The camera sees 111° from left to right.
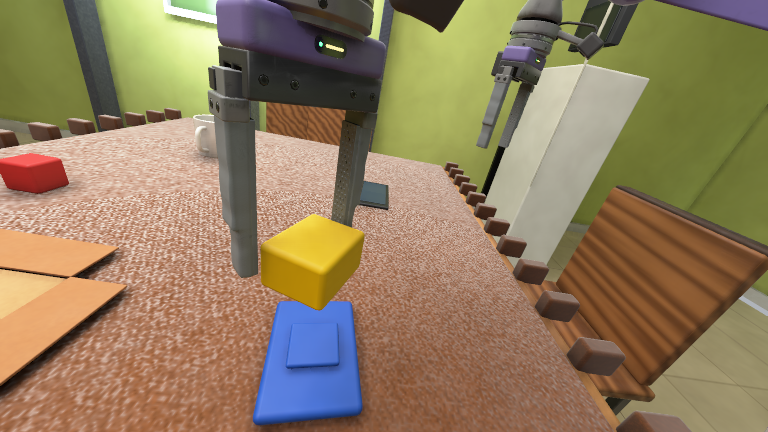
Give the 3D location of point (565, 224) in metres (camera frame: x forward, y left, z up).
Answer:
(1.712, -1.154, -0.054)

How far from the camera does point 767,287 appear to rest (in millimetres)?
2186

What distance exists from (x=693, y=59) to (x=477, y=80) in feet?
5.786

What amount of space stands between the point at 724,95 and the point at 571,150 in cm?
219.6

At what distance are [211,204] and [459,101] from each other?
7.711 feet

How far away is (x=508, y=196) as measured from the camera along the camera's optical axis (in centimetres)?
182.1

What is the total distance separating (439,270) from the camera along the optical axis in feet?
1.498

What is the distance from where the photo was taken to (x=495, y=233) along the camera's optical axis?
64.5 centimetres

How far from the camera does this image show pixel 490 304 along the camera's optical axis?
0.403m

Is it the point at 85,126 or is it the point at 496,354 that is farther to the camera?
the point at 85,126

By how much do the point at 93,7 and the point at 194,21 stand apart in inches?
29.24

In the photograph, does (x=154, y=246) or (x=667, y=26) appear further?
(x=667, y=26)

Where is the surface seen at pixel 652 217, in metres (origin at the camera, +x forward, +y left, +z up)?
(0.752, -0.750, -0.004)

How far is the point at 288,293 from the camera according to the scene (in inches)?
6.96

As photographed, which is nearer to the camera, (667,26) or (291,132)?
(291,132)

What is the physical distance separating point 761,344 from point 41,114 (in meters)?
5.907

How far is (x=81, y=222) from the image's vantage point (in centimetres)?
39.6

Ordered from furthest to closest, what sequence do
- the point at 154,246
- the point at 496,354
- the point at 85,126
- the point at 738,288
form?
the point at 85,126
the point at 738,288
the point at 154,246
the point at 496,354

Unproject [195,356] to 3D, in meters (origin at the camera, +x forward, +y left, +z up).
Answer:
(0.256, 0.180, -0.134)

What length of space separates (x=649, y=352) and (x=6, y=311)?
117.0 cm

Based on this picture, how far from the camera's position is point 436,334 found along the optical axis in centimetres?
33.4

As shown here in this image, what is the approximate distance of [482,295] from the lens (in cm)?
41.9

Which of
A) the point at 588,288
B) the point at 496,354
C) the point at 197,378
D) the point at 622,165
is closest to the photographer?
the point at 197,378
